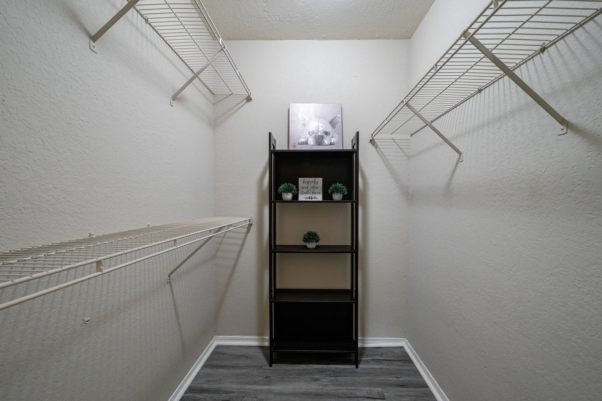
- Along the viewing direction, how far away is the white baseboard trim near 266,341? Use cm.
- Around 216.5 cm.
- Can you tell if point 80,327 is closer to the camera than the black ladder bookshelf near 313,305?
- Yep.
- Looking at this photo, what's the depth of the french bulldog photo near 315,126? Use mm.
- Around 2128 mm.
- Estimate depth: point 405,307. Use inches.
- Around 85.0 in.
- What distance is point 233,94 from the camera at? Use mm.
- Around 2155 mm.
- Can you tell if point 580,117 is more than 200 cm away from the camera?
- Nope.
